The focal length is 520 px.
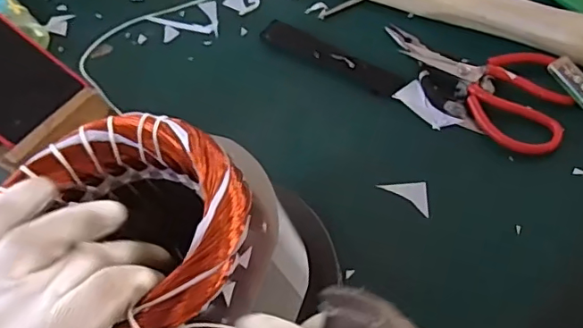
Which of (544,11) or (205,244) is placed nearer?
(205,244)

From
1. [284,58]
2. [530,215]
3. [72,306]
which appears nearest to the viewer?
[72,306]

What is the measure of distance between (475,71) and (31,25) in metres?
0.435

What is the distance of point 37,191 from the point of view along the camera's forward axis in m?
0.271

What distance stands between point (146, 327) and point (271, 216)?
0.083 metres

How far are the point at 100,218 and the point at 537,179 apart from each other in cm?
31.2

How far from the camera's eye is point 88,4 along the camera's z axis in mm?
629

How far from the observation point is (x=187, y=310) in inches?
10.05

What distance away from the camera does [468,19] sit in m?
0.472

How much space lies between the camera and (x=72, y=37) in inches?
23.71

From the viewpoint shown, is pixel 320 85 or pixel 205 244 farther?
pixel 320 85

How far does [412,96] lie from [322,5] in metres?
0.154

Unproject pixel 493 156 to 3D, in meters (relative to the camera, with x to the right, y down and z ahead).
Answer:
(0.169, -0.006, 0.413)

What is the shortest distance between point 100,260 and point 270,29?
0.332 m

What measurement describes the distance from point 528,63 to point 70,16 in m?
0.479

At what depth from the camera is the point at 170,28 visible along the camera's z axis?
57.3 cm

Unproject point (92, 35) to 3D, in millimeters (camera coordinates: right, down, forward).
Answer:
(-196, -131, 594)

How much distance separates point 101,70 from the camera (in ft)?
1.869

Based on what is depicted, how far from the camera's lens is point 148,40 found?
57.0cm

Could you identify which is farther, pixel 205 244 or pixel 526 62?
pixel 526 62

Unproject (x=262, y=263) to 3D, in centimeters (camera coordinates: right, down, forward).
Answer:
(-1.3, 5.2, 28.3)

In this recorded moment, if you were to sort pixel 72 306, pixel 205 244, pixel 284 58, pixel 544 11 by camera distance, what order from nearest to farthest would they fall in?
pixel 72 306
pixel 205 244
pixel 544 11
pixel 284 58

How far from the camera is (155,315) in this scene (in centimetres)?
24.9
